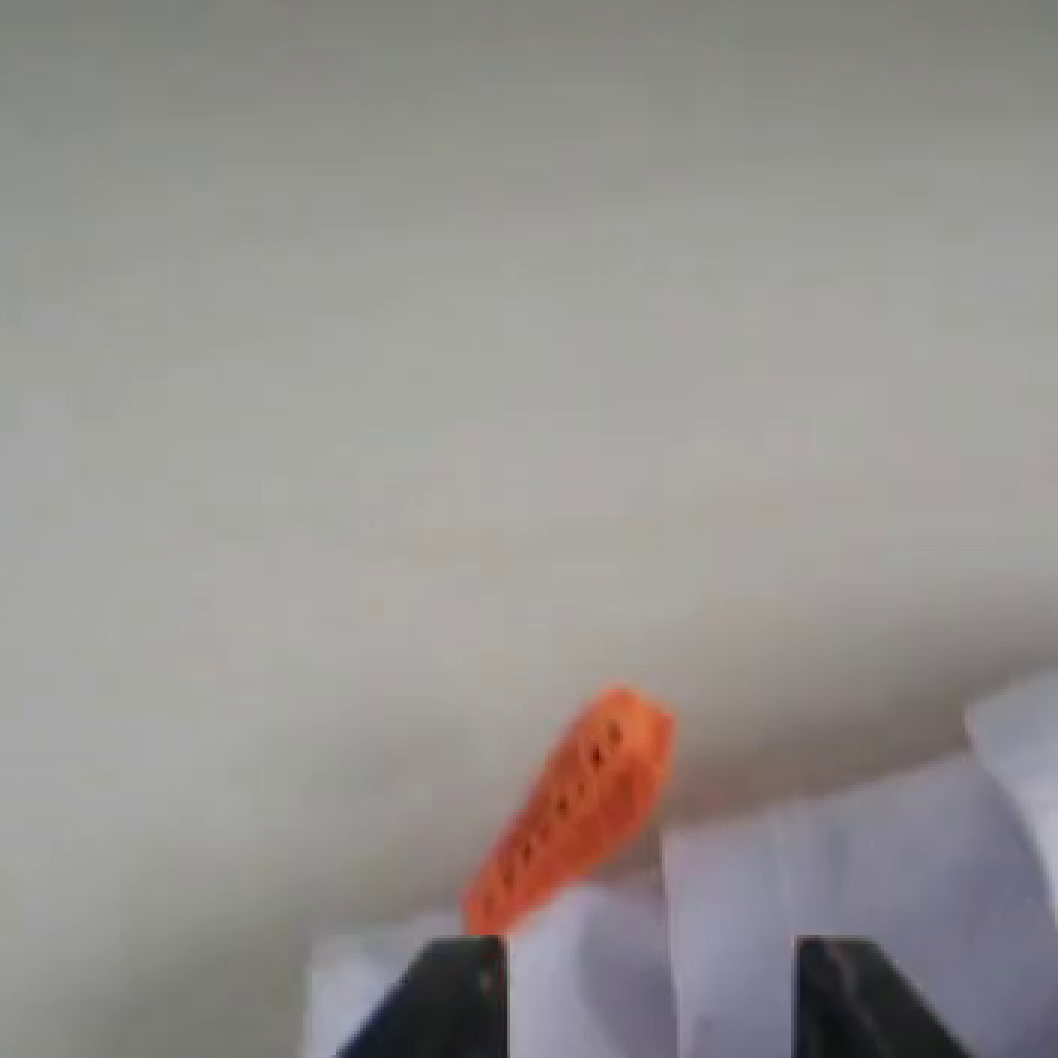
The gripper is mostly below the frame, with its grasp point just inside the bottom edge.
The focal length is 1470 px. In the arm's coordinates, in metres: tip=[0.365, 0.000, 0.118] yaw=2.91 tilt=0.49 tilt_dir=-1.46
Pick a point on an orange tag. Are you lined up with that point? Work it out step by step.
Orange tag: pixel (523, 867)
Going straight down, the gripper lands at: (795, 916)
Error right in the image ≈ -0.049 m
Error up in the image ≈ 0.008 m
Image right, in the arm's axes = (cos(yaw), sin(yaw)) = (cos(2.91), sin(2.91)) = (-0.973, 0.230)
Image up, in the arm's axes = (-sin(yaw), cos(yaw)) = (-0.230, -0.973)
Move = error right × image right + error up × image up = -0.049 × (-0.973, 0.230) + 0.008 × (-0.230, -0.973) = (0.046, -0.019) m
Goal = tip + move = (0.365, 0.000) + (0.046, -0.019) = (0.411, -0.019) m
Distance to move = √(0.046² + (-0.019)²) = 0.050 m
Lined up (within 0.02 m)? 0.050 ≥ 0.02, so no
